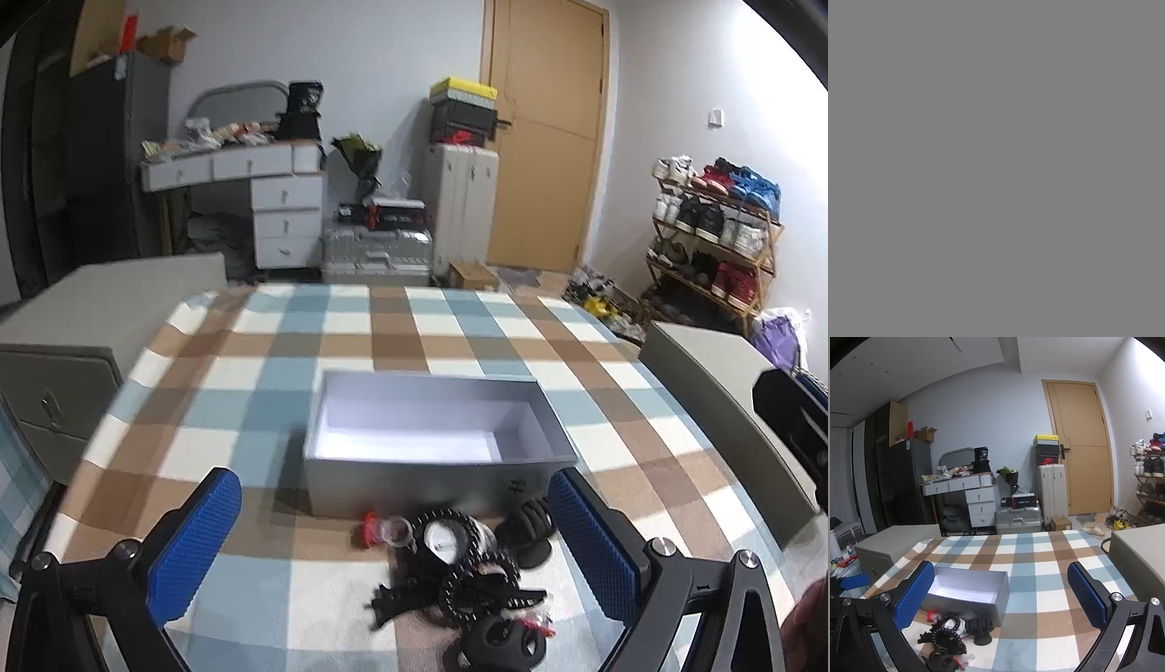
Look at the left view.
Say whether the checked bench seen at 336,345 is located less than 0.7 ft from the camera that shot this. no
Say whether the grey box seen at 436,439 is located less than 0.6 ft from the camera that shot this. no
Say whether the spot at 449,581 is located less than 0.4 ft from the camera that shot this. no
